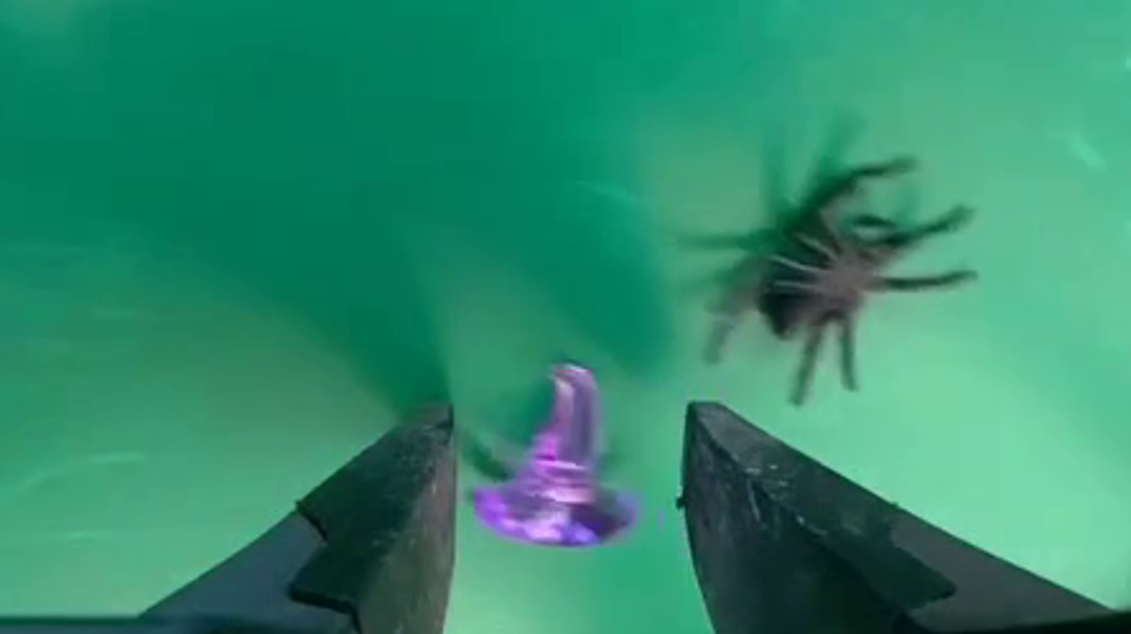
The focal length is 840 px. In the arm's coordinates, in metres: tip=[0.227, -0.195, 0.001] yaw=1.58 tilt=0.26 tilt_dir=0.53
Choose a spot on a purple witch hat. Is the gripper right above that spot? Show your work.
Purple witch hat: pixel (556, 467)
Going straight down, the gripper lands at: (579, 412)
Error right in the picture ~ -0.003 m
Error up in the picture ~ -0.009 m
Picture right, in the arm's axes = (cos(yaw), sin(yaw)) = (cos(1.58), sin(1.58)) = (-0.009, 1.000)
Picture up, in the arm's axes = (-sin(yaw), cos(yaw)) = (-1.000, -0.009)
Move = error right * picture right + error up * picture up = -0.003 * (-0.009, 1.000) + (-0.009) * (-1.000, -0.009) = (0.009, -0.003) m
Goal = tip + move = (0.227, -0.195) + (0.009, -0.003) = (0.236, -0.198) m
Distance to move = sqrt(0.009**2 + (-0.003)**2) = 0.009 m
Lined up (within 0.02 m)? 0.009 < 0.02, so yes
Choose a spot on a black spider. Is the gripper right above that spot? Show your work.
Black spider: pixel (818, 273)
Going straight down, the gripper lands at: (579, 412)
Error right in the picture ~ 0.031 m
Error up in the picture ~ 0.020 m
Picture right, in the arm's axes = (cos(yaw), sin(yaw)) = (cos(1.58), sin(1.58)) = (-0.009, 1.000)
Picture up, in the arm's axes = (-sin(yaw), cos(yaw)) = (-1.000, -0.009)
Move = error right * picture right + error up * picture up = 0.031 * (-0.009, 1.000) + 0.020 * (-1.000, -0.009) = (-0.020, 0.031) m
Goal = tip + move = (0.227, -0.195) + (-0.020, 0.031) = (0.207, -0.164) m
Distance to move = sqrt((-0.020)**2 + 0.031**2) = 0.037 m
Lined up (within 0.02 m)? 0.037 >= 0.02, so no
